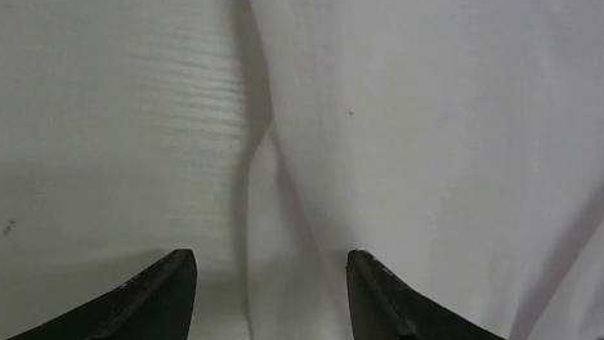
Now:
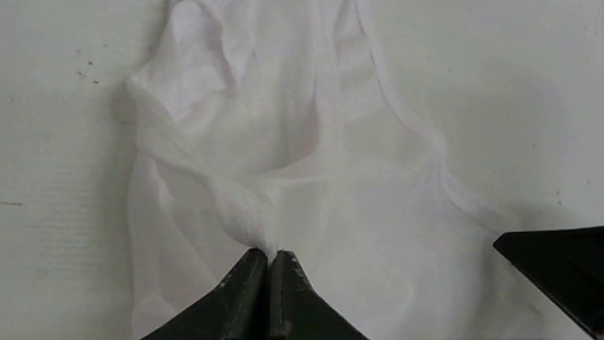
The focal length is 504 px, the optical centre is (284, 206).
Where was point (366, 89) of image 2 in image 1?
out of view
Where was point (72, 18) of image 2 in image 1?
out of view
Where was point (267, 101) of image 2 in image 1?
out of view
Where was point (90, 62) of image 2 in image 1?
out of view
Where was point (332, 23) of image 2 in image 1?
out of view
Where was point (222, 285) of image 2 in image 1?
on the gripper
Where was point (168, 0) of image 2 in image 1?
out of view
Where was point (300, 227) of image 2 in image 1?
[452, 1]
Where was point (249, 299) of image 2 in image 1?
on the gripper
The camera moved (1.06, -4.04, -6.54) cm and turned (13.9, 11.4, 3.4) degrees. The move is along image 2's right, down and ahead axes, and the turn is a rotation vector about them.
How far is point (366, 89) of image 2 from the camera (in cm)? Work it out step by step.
Match in image 1: out of view, so can't triangulate
Depth by eye: about 30.1 cm
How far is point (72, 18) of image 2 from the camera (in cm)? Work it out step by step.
Match in image 1: out of view, so can't triangulate
Depth by eye: about 22.5 cm
